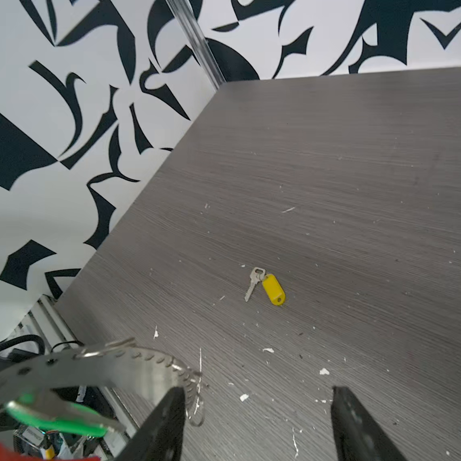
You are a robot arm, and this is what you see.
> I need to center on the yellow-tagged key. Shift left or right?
Right.
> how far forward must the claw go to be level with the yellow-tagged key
0.262 m.
